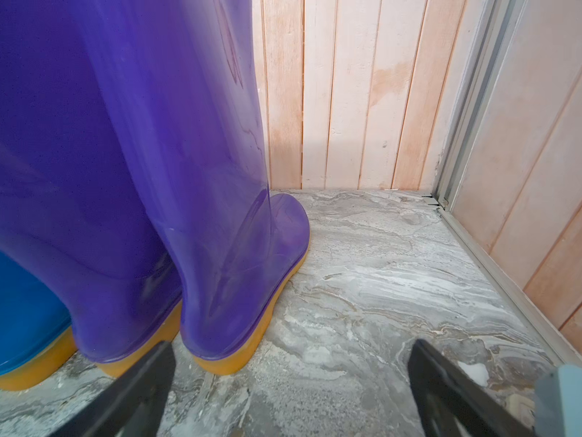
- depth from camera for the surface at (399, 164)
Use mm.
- 472 millimeters.
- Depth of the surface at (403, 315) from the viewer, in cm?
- 24.6 centimeters.
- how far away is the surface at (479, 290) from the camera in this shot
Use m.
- 0.268 meters.
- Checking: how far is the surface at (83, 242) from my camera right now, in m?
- 0.157 meters.
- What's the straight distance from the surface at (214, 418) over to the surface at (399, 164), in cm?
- 45.9 centimeters.
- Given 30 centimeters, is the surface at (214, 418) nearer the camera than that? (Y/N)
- Y.
